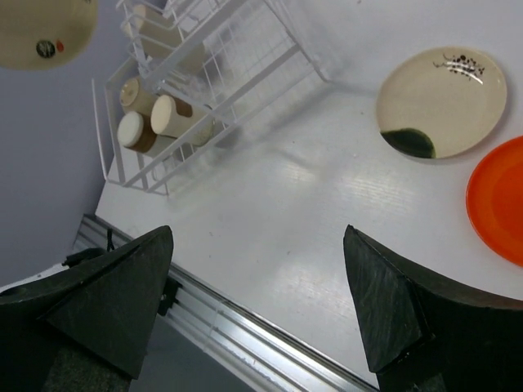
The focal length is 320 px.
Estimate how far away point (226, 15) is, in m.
0.332
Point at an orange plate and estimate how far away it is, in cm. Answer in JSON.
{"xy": [498, 200], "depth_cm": 36.2}
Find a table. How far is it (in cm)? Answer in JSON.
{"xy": [257, 237], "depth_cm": 53.6}
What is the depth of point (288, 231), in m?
0.508
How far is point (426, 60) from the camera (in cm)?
43.5
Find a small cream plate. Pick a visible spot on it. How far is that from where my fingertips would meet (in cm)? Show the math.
Where the fingertips would meet: pixel (256, 234), depth ≈ 14.9 cm
Small cream plate: pixel (441, 100), depth ≈ 42.0 cm
Forward = object depth - fingertip depth = 42.0 - 14.9 = 27.1 cm
Right of the fingertips ≈ 23.4 cm
Down from the fingertips ≈ -14.3 cm
Total distance = sqrt(forward^2 + right^2 + down^2) = sqrt(27.1^2 + 23.4^2 + (-14.3)^2) = 38.6 cm
